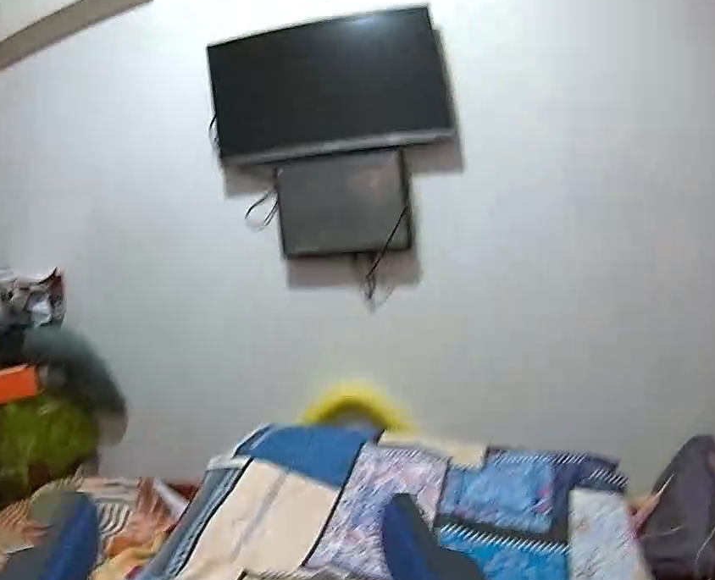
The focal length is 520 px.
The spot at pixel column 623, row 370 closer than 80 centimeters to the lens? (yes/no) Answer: No.
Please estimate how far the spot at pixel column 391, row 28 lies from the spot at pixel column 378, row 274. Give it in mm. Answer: 772 millimeters.
